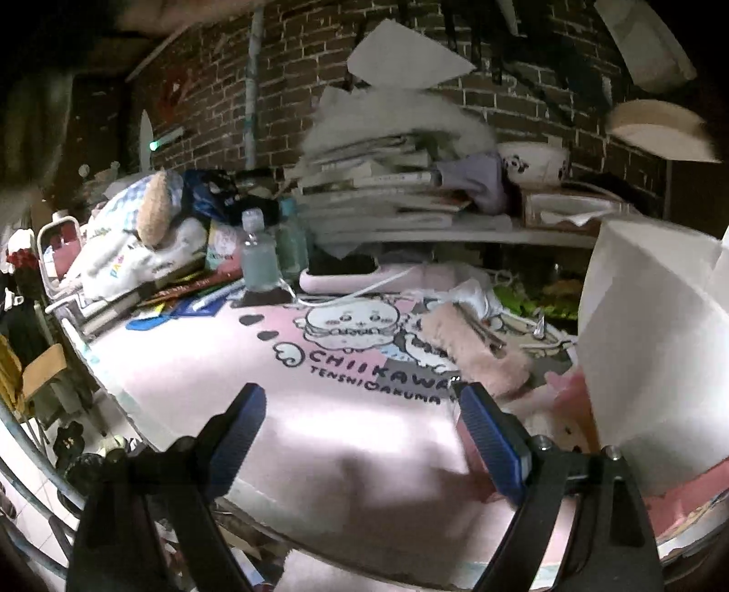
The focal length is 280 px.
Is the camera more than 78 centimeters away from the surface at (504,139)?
No
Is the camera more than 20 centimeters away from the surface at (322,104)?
Yes
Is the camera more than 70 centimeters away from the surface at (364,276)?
No
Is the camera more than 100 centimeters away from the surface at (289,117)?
No
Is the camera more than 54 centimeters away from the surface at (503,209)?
No
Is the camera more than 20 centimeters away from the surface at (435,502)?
No
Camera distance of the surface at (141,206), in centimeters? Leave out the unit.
26.2
